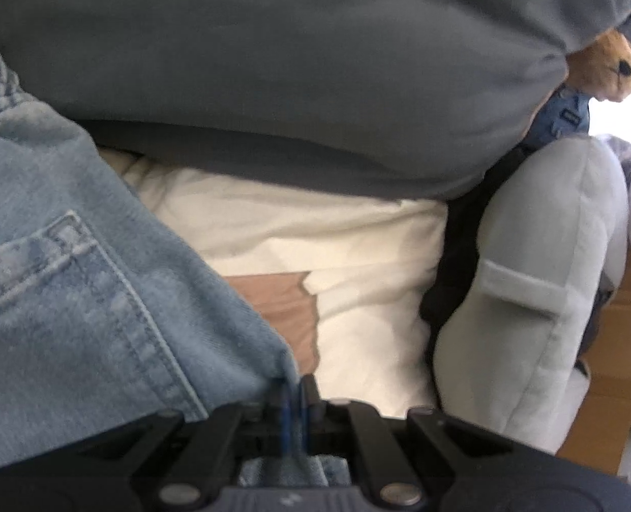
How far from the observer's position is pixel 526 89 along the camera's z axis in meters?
0.170

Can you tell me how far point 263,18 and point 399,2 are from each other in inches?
2.11

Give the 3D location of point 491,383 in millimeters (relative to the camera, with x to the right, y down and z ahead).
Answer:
(97, 68, 178)

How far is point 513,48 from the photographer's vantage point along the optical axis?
0.479 feet

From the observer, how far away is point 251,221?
0.626ft

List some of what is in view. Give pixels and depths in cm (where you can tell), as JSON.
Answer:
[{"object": "large grey-green cushion", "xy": [269, 63], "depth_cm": 12.7}, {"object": "back pocket", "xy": [3, 281]}, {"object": "white bedding", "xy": [294, 241], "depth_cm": 19.9}, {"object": "orange soft toy", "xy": [609, 73]}]

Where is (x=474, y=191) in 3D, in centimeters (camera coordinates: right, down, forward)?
(11.2, -4.6, 24.2)

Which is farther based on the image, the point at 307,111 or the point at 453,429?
the point at 307,111

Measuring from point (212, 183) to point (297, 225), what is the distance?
5.0 centimetres

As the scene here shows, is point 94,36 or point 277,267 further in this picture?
point 277,267

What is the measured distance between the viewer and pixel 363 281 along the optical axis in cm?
21.3

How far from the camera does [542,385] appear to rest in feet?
0.535

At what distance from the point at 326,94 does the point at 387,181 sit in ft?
0.231

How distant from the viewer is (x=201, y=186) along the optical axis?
7.18 inches

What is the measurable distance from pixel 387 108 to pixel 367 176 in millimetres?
46

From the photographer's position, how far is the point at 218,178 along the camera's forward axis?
0.611ft

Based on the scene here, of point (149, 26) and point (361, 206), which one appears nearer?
point (149, 26)

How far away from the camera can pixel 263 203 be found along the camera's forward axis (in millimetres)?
193
